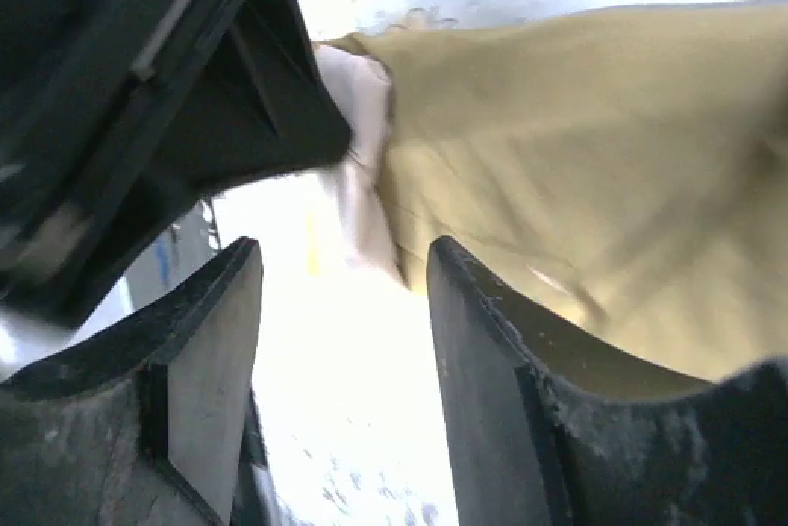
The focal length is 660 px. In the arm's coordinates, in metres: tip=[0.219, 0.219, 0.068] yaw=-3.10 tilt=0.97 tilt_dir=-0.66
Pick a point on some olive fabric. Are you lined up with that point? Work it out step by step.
Olive fabric: at (700, 165)
Spot straight below the gripper: (514, 183)
Gap right in the picture ≈ 0.049 m
Gap up in the picture ≈ 0.017 m
Picture right, in the arm's axes = (cos(yaw), sin(yaw)) = (cos(-3.10), sin(-3.10)) = (-0.999, -0.042)
Picture up, in the arm's axes = (-sin(yaw), cos(yaw)) = (0.042, -0.999)
Move = gap right × picture right + gap up × picture up = 0.049 × (-0.999, -0.042) + 0.017 × (0.042, -0.999) = (-0.048, -0.019) m
Target = tip + move = (0.219, 0.219) + (-0.048, -0.019) = (0.171, 0.200) m
Distance to move = √((-0.048)² + (-0.019)²) = 0.052 m
Lined up (within 0.02 m)? 0.052 ≥ 0.02, so no
